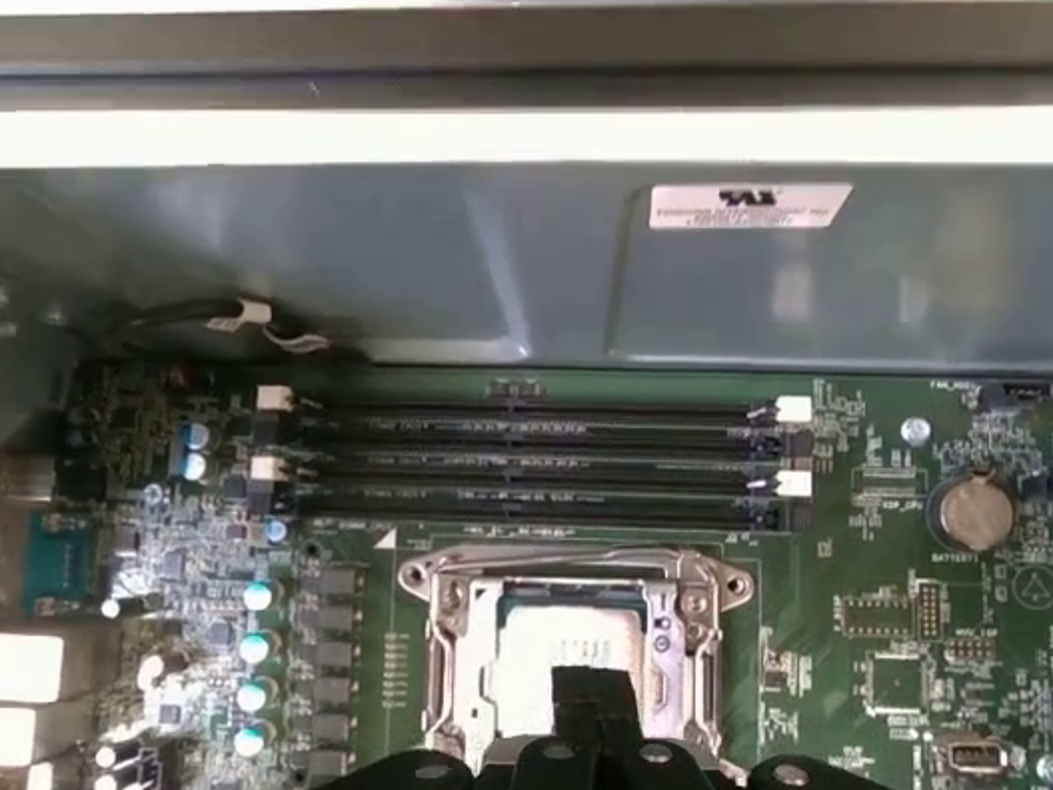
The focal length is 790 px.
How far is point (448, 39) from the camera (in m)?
0.089
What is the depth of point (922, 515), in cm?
22.6
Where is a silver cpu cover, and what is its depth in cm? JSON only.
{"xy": [516, 611], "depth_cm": 22.3}
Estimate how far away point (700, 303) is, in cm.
17.6
